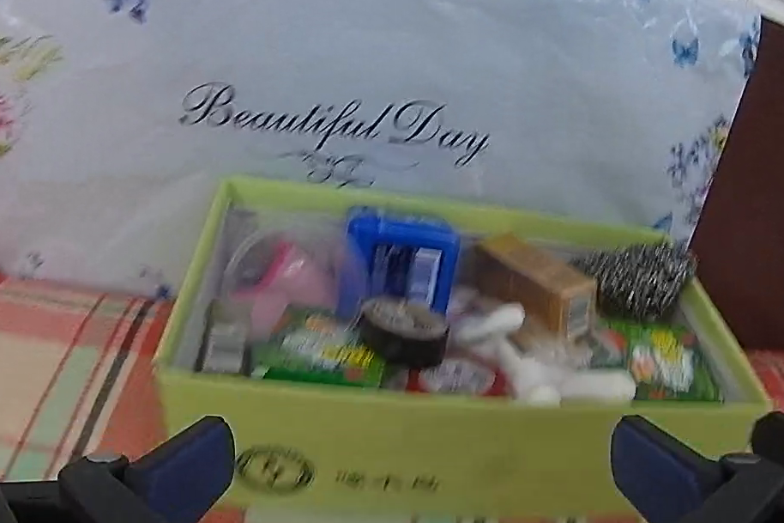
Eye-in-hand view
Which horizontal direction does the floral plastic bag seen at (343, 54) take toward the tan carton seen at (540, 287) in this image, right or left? right
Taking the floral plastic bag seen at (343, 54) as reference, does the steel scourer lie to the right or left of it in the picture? right
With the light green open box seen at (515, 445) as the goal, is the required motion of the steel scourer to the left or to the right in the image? left
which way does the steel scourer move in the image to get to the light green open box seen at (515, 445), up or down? down
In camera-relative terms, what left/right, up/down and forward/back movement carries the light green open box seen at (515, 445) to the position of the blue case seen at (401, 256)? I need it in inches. left: 2 inches, up: 3 inches and forward: 3 inches
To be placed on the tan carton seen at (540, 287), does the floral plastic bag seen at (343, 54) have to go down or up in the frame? down
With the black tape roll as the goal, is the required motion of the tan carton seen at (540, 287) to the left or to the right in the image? left
